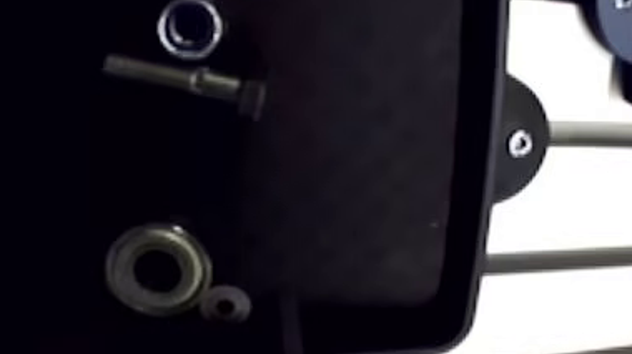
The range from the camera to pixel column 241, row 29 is 17.8 centimeters.
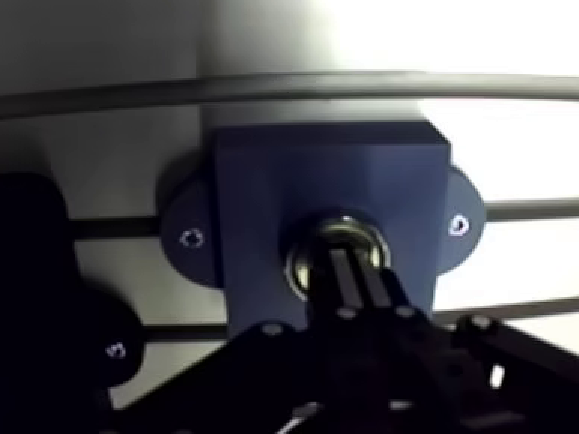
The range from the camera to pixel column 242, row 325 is 19.8 centimeters.
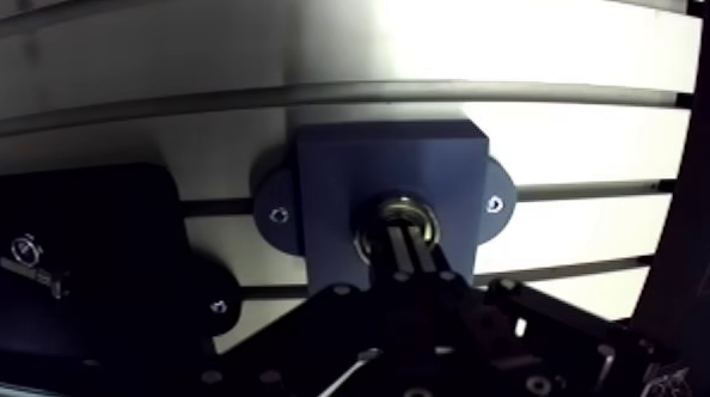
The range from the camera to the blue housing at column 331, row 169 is 17.3 centimeters.
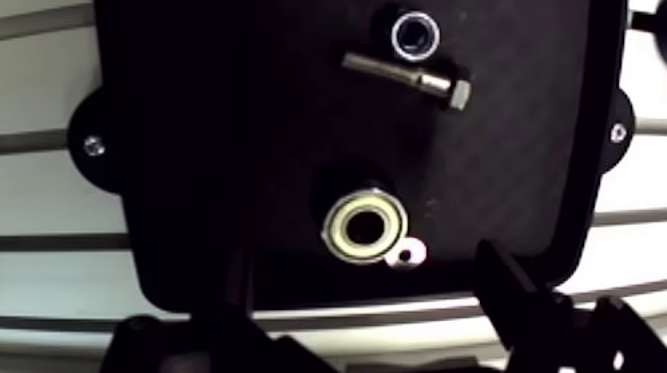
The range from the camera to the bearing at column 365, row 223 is 21.0 centimeters.
